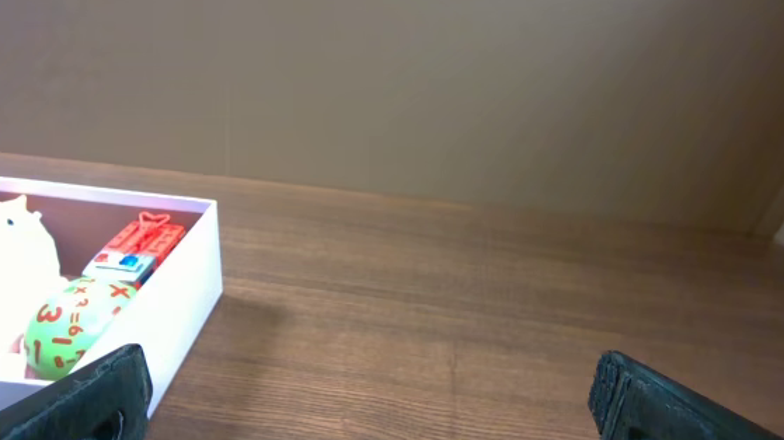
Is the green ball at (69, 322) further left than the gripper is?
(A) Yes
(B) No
(A)
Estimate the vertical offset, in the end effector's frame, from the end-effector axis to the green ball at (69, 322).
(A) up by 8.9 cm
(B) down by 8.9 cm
(B)
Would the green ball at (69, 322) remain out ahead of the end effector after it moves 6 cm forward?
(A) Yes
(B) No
(A)
